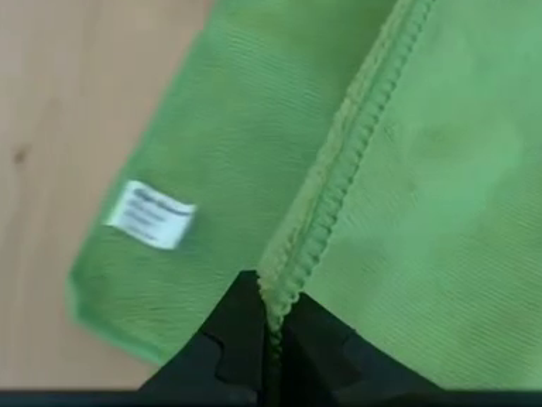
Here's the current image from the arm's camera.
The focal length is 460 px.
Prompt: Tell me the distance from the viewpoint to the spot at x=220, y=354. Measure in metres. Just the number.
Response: 0.064

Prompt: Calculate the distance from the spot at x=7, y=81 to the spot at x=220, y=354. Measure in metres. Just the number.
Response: 0.167

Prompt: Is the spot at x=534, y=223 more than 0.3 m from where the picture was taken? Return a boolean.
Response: false

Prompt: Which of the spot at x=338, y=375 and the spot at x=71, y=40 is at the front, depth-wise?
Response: spot at x=338, y=375

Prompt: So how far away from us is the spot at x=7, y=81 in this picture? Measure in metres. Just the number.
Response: 0.178

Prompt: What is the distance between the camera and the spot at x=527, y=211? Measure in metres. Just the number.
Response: 0.196

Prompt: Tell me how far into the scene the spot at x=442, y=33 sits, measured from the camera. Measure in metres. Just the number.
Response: 0.203

